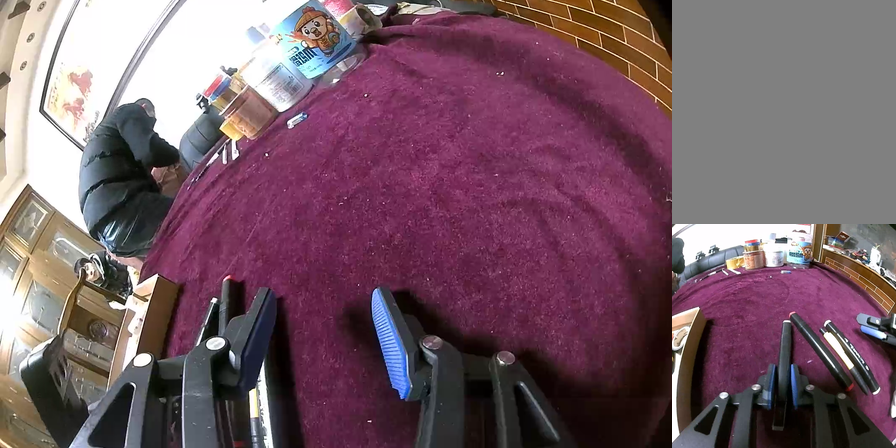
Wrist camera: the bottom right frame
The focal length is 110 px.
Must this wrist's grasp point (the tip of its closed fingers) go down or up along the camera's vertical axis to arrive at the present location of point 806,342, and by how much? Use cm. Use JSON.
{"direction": "up", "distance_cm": 3.1}

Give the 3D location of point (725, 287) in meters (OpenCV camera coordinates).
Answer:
(-0.175, -0.148, 0.258)

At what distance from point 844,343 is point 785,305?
13.0 centimetres

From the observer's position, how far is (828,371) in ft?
0.42

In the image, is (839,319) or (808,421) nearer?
(808,421)

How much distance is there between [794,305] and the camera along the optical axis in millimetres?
206

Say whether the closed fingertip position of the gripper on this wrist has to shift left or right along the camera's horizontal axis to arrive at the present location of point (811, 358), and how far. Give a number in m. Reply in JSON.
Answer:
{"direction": "right", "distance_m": 0.041}

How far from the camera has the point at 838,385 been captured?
114mm

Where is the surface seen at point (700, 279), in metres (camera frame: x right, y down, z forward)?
(-0.402, -0.280, 0.340)

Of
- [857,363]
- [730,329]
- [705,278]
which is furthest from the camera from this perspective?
[705,278]

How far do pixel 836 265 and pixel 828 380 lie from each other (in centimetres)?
124.2

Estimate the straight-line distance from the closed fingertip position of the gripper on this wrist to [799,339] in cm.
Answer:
5.1

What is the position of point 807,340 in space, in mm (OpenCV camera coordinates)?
(35, 6, 150)

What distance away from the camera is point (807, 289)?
0.26 metres

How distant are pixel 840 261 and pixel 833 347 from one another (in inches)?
45.30

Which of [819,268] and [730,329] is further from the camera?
[819,268]

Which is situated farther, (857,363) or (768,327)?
(768,327)

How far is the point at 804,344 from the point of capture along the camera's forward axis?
0.15m

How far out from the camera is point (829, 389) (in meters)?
0.11

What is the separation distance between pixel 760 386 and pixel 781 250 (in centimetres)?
44.9

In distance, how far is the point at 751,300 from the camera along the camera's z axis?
0.21 m

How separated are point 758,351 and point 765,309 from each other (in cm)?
9.1

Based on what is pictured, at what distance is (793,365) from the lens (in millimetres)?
112

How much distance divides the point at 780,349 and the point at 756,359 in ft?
0.11

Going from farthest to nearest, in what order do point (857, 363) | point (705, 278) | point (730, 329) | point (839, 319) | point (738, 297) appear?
point (705, 278) > point (738, 297) > point (839, 319) > point (730, 329) > point (857, 363)

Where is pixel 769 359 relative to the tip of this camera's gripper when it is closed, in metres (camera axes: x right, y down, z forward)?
(-0.015, -0.009, 0.005)

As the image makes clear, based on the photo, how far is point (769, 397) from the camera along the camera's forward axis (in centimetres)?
6.6
